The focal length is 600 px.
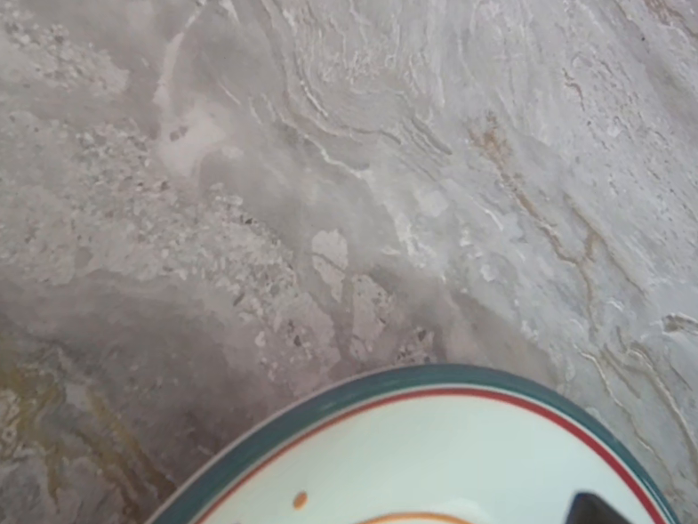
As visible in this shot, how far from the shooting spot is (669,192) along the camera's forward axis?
244 millimetres

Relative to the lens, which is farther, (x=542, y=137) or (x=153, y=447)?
(x=542, y=137)

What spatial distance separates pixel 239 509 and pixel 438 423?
0.05 metres

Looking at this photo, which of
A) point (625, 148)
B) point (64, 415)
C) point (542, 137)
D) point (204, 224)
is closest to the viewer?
point (64, 415)

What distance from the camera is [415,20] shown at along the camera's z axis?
18.5cm

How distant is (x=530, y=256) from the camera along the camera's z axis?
20.0 cm

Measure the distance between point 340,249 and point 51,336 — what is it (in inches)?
2.93

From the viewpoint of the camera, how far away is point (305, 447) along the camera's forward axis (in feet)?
0.42

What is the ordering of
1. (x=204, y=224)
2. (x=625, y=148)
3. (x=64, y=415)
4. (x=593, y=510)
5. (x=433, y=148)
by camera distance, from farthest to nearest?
(x=625, y=148) → (x=433, y=148) → (x=204, y=224) → (x=64, y=415) → (x=593, y=510)

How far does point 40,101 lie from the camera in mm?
123

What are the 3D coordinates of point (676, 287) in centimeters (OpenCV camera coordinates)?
(11.7, 0.7, 23.9)

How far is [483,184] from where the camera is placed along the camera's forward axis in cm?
19.3

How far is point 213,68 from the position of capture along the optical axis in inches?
5.75

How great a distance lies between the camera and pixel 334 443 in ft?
0.44

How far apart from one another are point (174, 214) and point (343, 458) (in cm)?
6.4

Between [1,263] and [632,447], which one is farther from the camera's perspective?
[632,447]

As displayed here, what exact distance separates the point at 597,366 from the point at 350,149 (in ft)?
0.36

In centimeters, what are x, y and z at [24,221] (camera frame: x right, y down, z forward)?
(-6.9, -0.8, 11.9)

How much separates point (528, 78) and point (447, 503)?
0.425 ft

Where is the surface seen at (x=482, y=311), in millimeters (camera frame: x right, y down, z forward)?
(38, 12, 187)

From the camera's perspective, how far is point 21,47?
121 mm

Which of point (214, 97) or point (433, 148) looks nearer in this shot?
point (214, 97)
